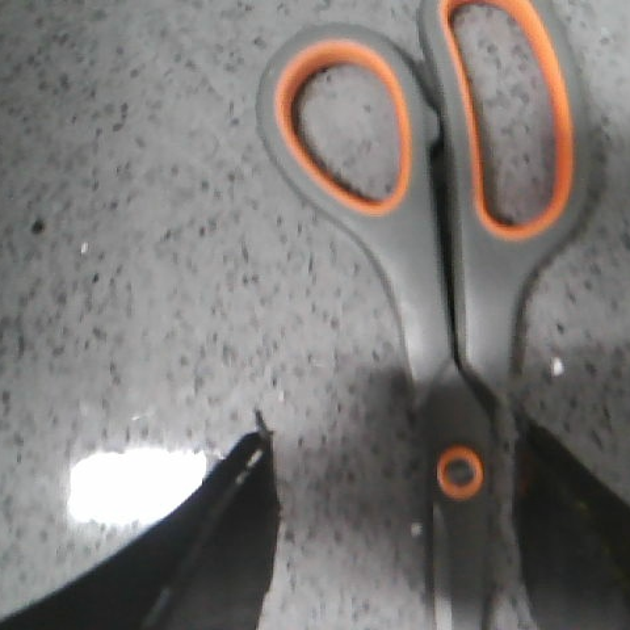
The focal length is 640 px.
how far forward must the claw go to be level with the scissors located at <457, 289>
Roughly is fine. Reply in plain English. Ignoring sideways offset, the scissors located at <457, 289> is ahead of the fingertips along the tool axis by 5 centimetres.
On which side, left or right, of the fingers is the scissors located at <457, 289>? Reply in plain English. Compared with the jaws, the scissors located at <457, 289> is off to the right.
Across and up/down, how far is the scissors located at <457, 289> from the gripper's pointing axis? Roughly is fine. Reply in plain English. Aligning the claw with the scissors located at <457, 289> in the gripper frame takes 1 centimetre to the right and 2 centimetres up.
